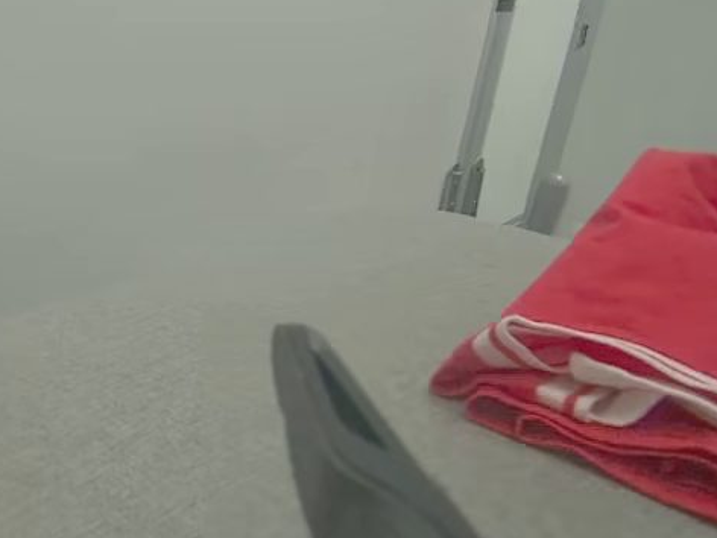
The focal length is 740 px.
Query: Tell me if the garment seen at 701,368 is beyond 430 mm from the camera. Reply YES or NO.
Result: NO
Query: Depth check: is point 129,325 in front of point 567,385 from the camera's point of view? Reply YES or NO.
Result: NO
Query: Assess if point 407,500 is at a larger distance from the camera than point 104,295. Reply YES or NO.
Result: NO
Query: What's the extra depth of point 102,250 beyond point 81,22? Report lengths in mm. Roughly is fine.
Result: 106 mm
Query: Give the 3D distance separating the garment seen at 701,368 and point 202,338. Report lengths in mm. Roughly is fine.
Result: 186 mm
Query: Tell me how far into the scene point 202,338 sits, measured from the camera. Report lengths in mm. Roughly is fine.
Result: 335 mm
